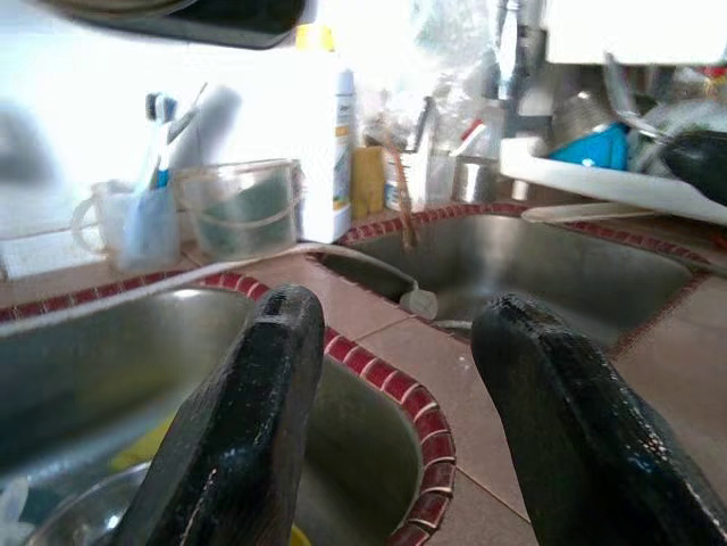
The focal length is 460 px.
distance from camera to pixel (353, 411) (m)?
0.330 m
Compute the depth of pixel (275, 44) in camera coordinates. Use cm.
50.5 cm
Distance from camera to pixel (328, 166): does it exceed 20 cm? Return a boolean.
true
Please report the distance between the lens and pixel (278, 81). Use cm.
49.1 cm
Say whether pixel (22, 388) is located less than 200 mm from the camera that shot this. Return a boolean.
false
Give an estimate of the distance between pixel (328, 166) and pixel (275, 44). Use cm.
15.0 cm
